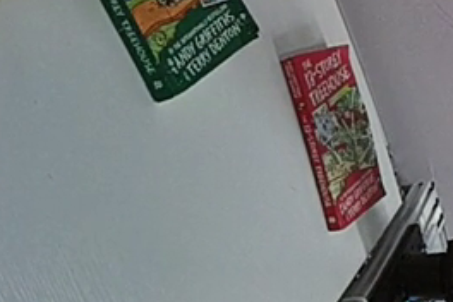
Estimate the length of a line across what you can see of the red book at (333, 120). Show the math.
Physical span ≈ 19.8 cm
Edges: (313, 50), (360, 215)
Span in the image = √((360 − 313)² + (215 − 50)²) = 172 px
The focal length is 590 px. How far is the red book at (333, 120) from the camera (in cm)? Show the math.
Depth = focal length × physical span ÷ span in the image = 590 × 19.8 ÷ 172 = 67.9 cm
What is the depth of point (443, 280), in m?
0.651
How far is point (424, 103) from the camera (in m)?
0.781
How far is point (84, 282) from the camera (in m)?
0.388
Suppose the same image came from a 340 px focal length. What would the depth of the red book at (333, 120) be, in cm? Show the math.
Depth = focal length × physical span ÷ span in the image = 340 × 19.8 ÷ 172 = 39.1 cm
